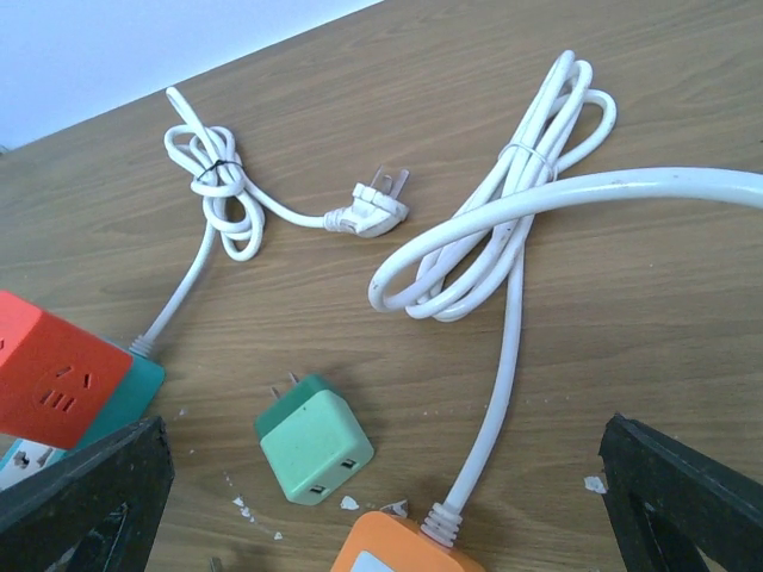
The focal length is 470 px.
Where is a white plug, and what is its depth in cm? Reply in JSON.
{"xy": [374, 213], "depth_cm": 26.8}
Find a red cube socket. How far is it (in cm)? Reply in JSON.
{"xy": [60, 372], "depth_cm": 24.0}
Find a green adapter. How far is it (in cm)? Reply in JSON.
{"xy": [314, 441], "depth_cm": 20.5}
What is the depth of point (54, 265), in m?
0.441
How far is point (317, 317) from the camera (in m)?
0.276
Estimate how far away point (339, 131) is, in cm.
36.2
